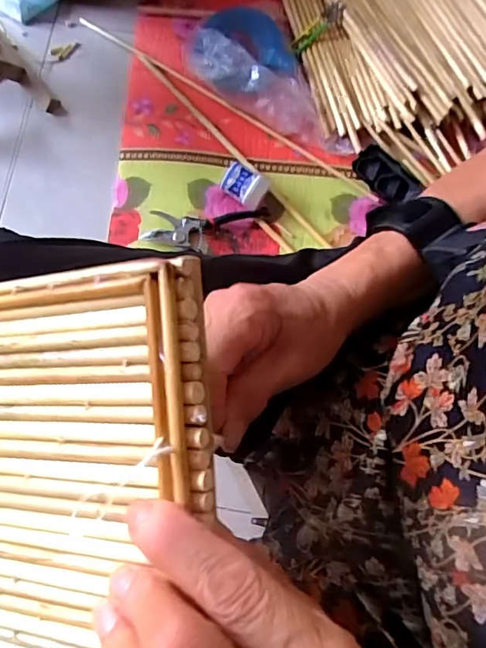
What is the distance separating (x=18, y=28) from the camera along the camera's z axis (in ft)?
2.707

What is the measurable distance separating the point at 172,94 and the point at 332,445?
70.3cm

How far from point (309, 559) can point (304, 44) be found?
0.845 meters

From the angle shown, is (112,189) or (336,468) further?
(112,189)

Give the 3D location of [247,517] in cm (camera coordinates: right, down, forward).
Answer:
(0.0, 17.4, 44.2)

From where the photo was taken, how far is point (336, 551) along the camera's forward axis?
27.0 cm

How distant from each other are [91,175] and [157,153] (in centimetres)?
11.6

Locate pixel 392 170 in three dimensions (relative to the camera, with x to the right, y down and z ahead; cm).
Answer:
(21.9, -23.2, 82.9)

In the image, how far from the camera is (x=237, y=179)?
2.496 feet

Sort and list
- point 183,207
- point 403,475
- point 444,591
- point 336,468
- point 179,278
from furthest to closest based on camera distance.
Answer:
point 183,207 > point 336,468 > point 403,475 > point 444,591 > point 179,278

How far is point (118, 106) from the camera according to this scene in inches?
33.33

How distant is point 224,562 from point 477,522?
10.5 cm

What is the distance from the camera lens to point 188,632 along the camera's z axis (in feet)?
0.446

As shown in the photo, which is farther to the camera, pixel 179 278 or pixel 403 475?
pixel 403 475

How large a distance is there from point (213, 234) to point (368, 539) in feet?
1.910

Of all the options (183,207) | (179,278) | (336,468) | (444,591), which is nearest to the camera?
(179,278)

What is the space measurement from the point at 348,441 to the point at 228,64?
68.0cm

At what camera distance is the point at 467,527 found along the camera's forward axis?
20.5 centimetres

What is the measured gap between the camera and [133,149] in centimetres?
79.1

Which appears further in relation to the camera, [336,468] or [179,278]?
[336,468]

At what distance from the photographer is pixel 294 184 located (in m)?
0.831

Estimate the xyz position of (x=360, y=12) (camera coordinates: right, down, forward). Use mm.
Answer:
(181, -511, 894)

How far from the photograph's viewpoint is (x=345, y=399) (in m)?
0.311
